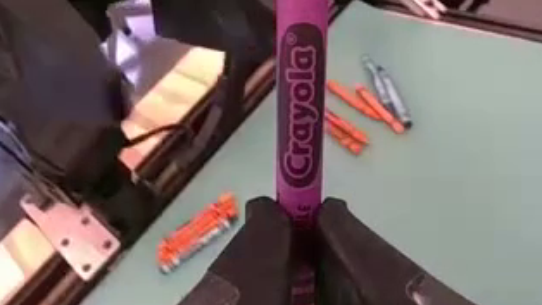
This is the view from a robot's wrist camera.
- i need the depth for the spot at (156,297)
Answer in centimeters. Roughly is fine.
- 51 centimeters
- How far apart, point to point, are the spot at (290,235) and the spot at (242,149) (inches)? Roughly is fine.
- 20 inches
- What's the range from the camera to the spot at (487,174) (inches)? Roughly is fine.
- 18 inches
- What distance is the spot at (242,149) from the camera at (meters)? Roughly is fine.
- 0.59 meters
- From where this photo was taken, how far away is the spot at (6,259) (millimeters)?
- 600 millimeters
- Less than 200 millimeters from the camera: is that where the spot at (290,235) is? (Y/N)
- Y
